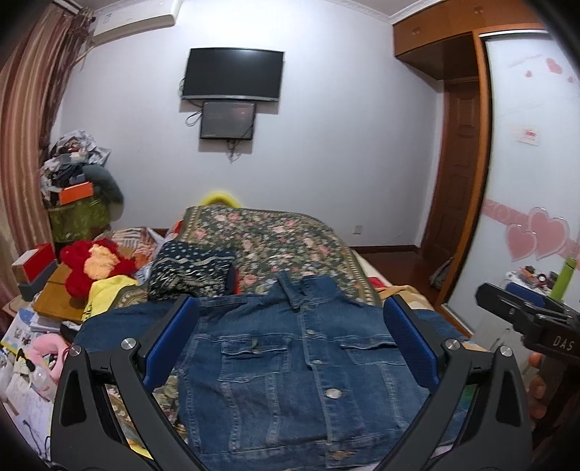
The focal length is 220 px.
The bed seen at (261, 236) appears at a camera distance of 91.7 centimetres.
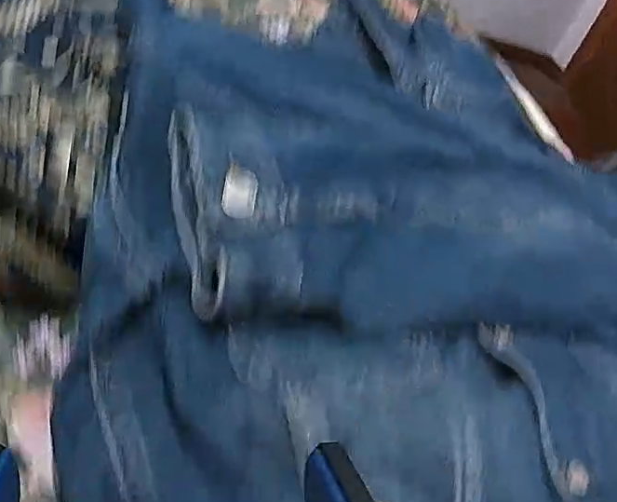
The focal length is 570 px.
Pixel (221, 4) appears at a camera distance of 50.9 centimetres.
